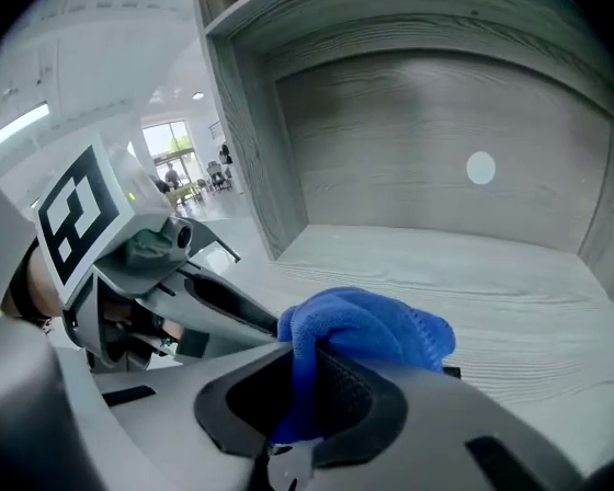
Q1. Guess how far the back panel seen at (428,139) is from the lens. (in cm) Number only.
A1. 18.3

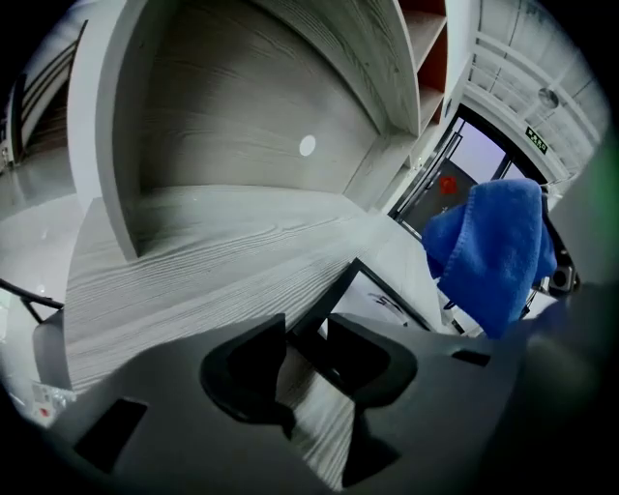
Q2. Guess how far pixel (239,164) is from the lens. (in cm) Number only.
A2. 21.8

